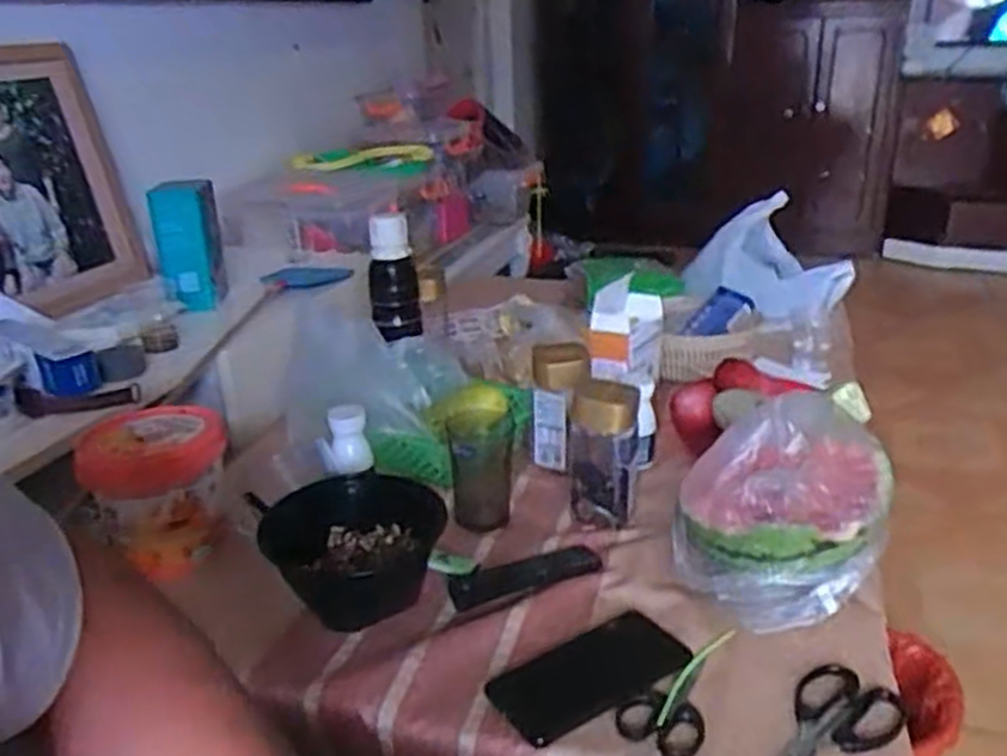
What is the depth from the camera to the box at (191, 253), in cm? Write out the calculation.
Edge pixels: (177, 180), (198, 311)
Real size parallel to the image plane ≈ 19.6 cm
Apparent size = √((198 − 177)² + (311 − 180)²) = 133 px
Focal length ≈ 850 px
Distance = focal length × real size ÷ apparent size = 850 × 19.6 ÷ 133 = 125.3 cm
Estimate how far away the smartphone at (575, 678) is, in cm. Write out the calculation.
Edge pixels: (506, 719), (666, 631)
Real size parallel to the image plane ≈ 14.8 cm
Apparent size = √((666 − 506)² + (719 − 631)²) = 183 px
Distance = focal length × real size ÷ apparent size = 850 × 14.8 ÷ 183 = 68.7 cm
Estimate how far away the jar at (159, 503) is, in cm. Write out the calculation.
Edge pixels: (155, 406), (154, 580)
Real size parallel to the image plane ≈ 17.4 cm
Apparent size = √((155 − 154)² + (580 − 406)²) = 174 px
Distance = focal length × real size ÷ apparent size = 850 × 17.4 ÷ 174 = 85.0 cm
